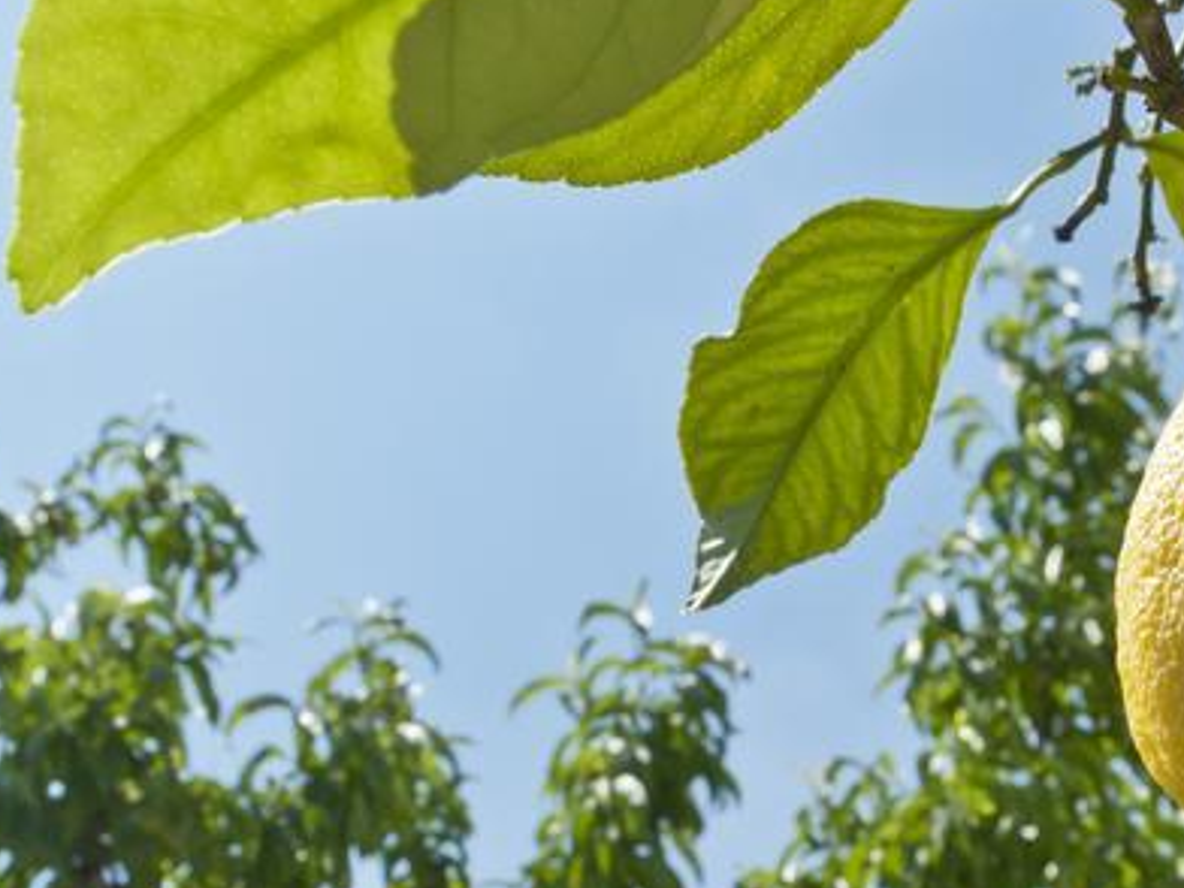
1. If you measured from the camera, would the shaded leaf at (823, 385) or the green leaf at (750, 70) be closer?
The green leaf.
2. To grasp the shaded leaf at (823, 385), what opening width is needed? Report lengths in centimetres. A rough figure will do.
Approx. 4 cm.
